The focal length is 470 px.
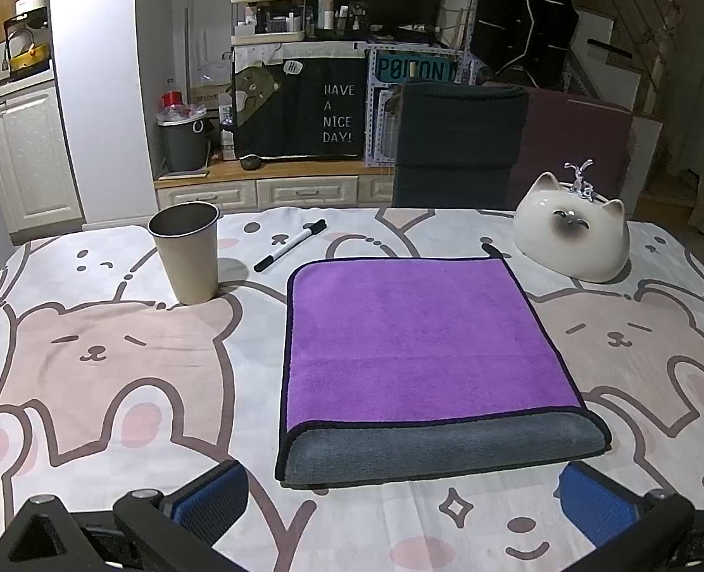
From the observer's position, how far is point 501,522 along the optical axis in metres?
0.33

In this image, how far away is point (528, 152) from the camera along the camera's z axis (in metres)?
1.94

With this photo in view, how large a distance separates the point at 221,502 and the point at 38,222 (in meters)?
2.69

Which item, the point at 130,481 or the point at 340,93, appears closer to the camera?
the point at 130,481

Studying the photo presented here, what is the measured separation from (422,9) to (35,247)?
2176 mm

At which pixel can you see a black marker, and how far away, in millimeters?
[294, 243], 655 millimeters

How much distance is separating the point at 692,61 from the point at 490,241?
2.83 meters

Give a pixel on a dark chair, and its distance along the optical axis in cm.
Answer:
(459, 146), 130.0 cm

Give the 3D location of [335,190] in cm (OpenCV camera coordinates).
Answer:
(-8.5, -45.7, 224.0)

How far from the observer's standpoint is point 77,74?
5.747 ft

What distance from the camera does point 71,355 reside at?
0.47 m

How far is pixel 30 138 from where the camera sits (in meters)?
1.89

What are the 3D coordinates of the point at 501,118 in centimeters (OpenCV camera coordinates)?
(41.6, -49.7, 126.6)

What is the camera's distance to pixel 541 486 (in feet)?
1.15

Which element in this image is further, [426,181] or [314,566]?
[426,181]

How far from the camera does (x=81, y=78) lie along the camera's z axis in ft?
5.80

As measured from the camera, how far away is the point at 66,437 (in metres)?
0.38

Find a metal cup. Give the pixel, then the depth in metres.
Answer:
(185, 250), 0.496 metres

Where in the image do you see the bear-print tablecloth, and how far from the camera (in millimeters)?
[88, 348], 483 millimeters

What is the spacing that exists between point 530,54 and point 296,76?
1.05m

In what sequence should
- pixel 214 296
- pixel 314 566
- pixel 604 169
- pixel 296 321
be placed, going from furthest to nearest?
1. pixel 604 169
2. pixel 214 296
3. pixel 296 321
4. pixel 314 566

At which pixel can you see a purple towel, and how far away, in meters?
(418,336), 0.500 meters
